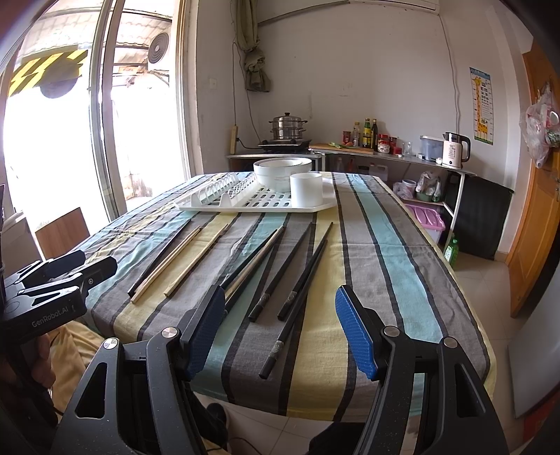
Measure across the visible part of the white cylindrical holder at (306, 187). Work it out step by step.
Physical size ≈ 6.3 cm
Edge pixels: (290, 190), (322, 189)
Size in the image = √((322 - 290)² + (190 - 189)²) = 32 px
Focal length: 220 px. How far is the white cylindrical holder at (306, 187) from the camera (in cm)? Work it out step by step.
Depth = focal length × physical size / size in the image = 220 × 6.3 / 32 = 43.3 cm
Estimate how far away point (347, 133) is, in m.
1.546
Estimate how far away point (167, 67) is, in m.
1.663
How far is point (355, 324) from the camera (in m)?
0.085
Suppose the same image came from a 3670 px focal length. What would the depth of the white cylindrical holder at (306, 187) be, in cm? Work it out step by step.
Depth = focal length × physical size / size in the image = 3670 × 6.3 / 32 = 722.5 cm
